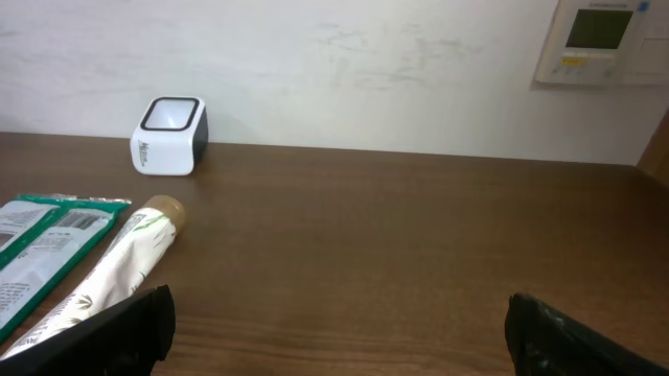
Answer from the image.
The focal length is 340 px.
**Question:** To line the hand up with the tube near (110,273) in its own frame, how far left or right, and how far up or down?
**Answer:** 7.3 in to the left; 4.3 in down

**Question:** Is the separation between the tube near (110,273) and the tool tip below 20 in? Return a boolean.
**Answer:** true

